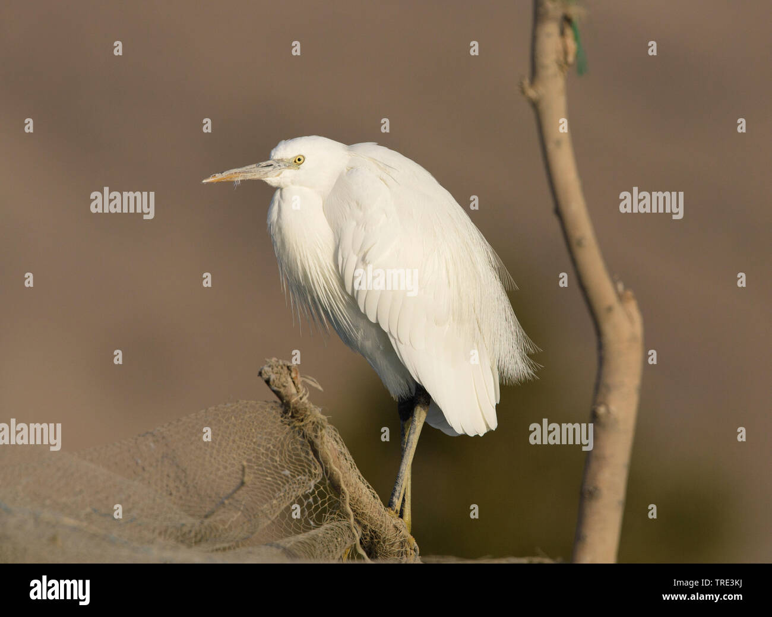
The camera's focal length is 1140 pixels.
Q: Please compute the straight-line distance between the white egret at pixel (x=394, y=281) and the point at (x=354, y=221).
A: 7.4 centimetres
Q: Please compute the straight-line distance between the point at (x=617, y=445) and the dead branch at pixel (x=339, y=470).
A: 28.6 centimetres
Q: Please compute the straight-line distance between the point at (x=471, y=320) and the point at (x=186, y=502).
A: 38.2 centimetres
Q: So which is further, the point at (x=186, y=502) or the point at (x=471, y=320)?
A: the point at (x=471, y=320)
